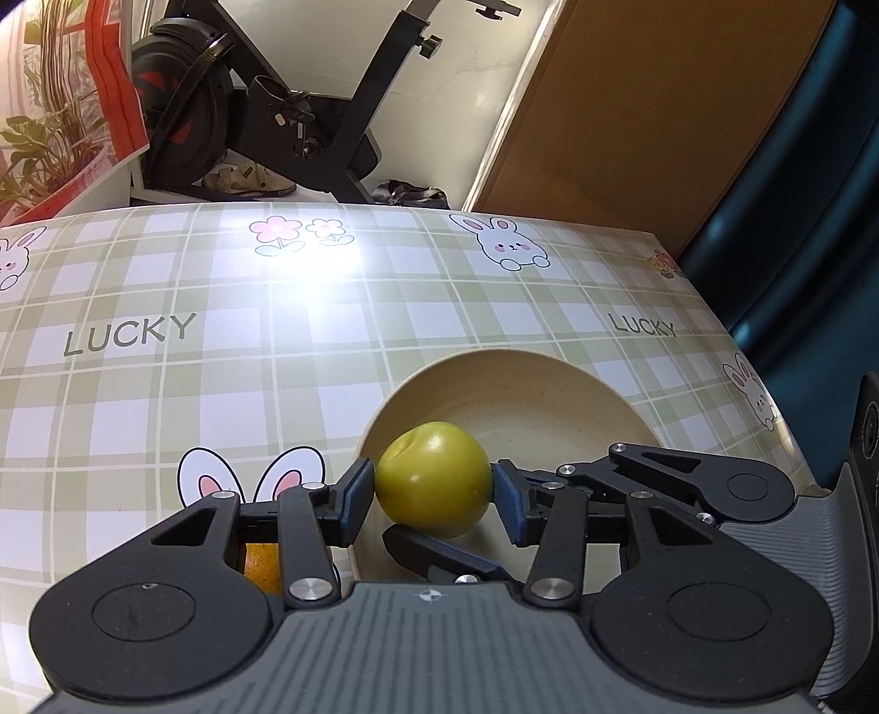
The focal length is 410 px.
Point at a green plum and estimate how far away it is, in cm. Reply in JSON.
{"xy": [433, 478], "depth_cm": 14.1}
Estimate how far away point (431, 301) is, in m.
0.28
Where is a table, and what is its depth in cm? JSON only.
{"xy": [220, 357], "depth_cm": 20.5}
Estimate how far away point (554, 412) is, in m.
0.24
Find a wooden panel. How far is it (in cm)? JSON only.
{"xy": [632, 110], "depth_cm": 38.4}
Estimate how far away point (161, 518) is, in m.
0.15
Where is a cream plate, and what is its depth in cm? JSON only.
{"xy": [528, 396], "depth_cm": 23.4}
